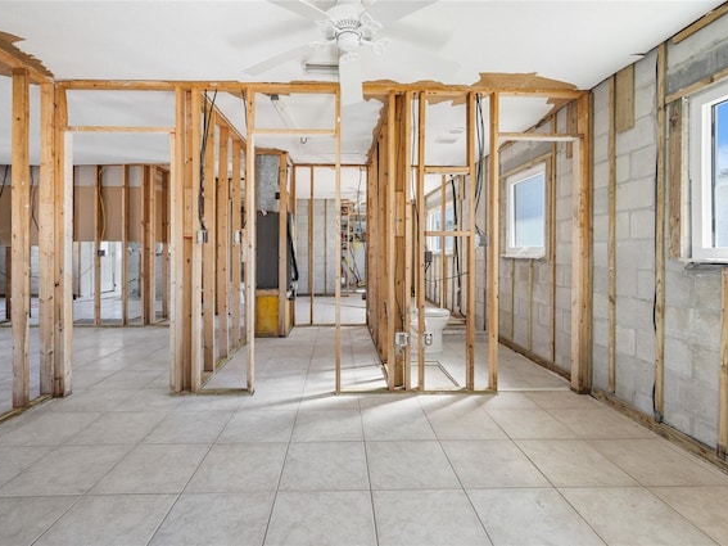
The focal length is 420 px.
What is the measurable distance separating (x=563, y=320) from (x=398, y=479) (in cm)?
254

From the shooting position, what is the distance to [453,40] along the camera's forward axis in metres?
2.62

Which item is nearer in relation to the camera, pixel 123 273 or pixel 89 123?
pixel 89 123

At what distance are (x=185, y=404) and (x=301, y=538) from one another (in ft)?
6.09

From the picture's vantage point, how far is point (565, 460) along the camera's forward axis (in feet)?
7.66

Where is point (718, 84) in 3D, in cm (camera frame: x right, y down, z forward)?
(190, -102, 232)

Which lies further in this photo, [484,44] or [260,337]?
[260,337]

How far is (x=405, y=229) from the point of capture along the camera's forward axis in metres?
3.46

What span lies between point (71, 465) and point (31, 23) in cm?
254

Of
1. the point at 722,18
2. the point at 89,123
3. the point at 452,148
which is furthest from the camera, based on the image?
the point at 452,148

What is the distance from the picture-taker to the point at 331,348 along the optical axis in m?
5.03

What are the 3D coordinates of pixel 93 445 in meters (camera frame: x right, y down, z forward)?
(-1.62, 1.03, 2.44)

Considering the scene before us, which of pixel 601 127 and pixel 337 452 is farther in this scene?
pixel 601 127

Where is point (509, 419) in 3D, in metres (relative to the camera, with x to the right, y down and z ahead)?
(0.99, 1.01, 2.91)

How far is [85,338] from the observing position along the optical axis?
5454mm

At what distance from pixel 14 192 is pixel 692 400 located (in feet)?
15.0

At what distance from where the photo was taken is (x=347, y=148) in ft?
17.5

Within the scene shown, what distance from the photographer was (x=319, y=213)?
11215 mm

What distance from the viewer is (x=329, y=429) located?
2.70m

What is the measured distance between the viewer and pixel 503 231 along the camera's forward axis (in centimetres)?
539

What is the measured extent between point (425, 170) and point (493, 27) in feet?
3.68

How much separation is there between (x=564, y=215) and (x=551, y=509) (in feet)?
8.99

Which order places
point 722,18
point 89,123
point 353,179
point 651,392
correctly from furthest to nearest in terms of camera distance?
1. point 353,179
2. point 89,123
3. point 651,392
4. point 722,18
